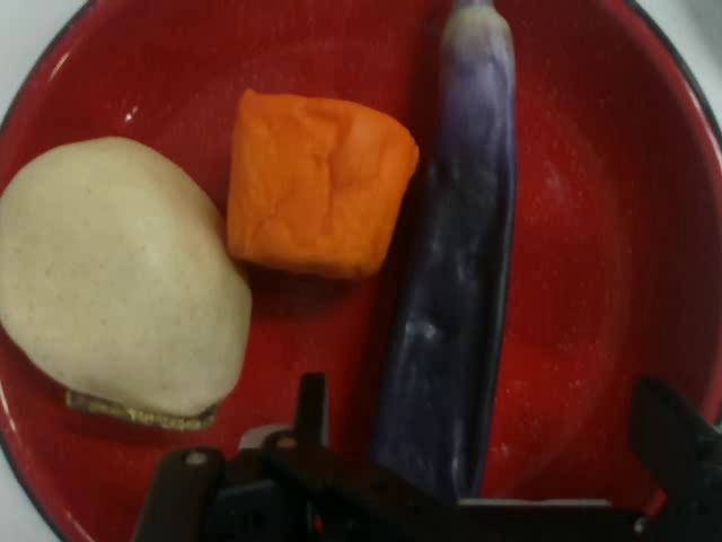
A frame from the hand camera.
**Question:** Find the orange chunk. Give the pixel, then the depth in centimeters.
**Answer:** (318, 184), 19.9 cm

**Question:** How far is the potato @ (114, 277) from pixel (196, 149) (centimeters)?
**Answer:** The distance of the potato @ (114, 277) from pixel (196, 149) is about 7.6 cm.

**Question:** At what distance from the camera does the eggplant @ (451, 340) appear (centimeters)?
**Answer:** The distance between the lens and the eggplant @ (451, 340) is 20.8 cm.

